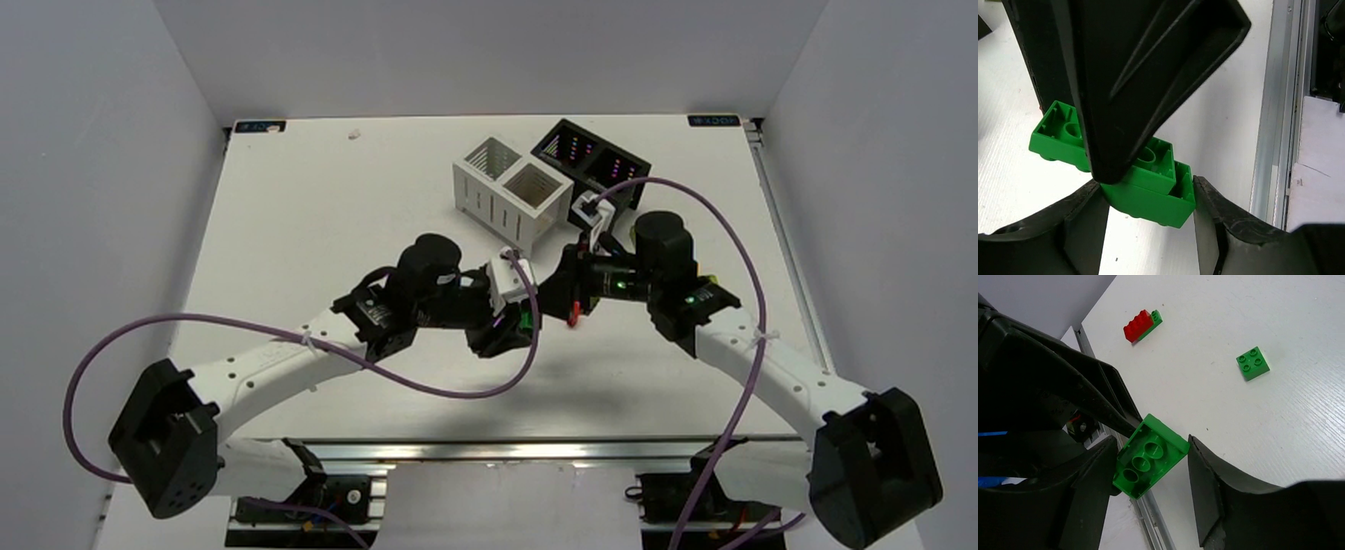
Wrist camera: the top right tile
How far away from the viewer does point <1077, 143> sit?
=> 11.4 cm
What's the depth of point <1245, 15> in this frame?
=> 9.4 cm
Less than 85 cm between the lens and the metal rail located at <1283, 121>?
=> Yes
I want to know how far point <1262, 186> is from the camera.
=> 32.0 cm
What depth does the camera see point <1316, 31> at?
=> 37.2 cm
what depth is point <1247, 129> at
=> 33.6 cm
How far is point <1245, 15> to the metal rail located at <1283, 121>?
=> 28.2 cm
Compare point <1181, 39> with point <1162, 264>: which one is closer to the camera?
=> Point <1181, 39>
